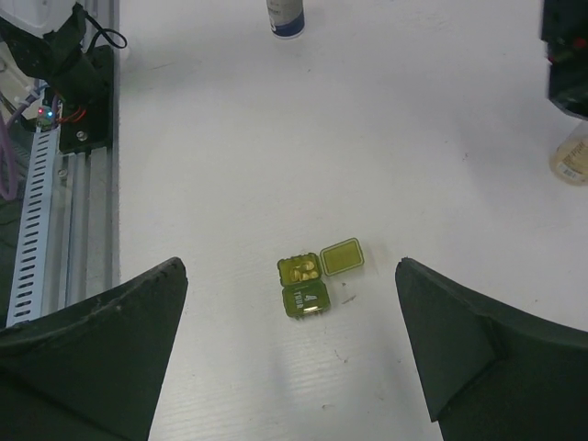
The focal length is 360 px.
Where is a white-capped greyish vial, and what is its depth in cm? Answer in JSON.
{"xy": [286, 16], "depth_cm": 49.4}
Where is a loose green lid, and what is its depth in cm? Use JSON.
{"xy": [342, 256], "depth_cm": 34.1}
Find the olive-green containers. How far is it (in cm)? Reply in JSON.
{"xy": [303, 283], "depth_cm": 33.8}
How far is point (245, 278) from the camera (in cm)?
37.1
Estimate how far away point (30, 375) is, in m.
0.061
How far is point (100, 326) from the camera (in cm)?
8.3
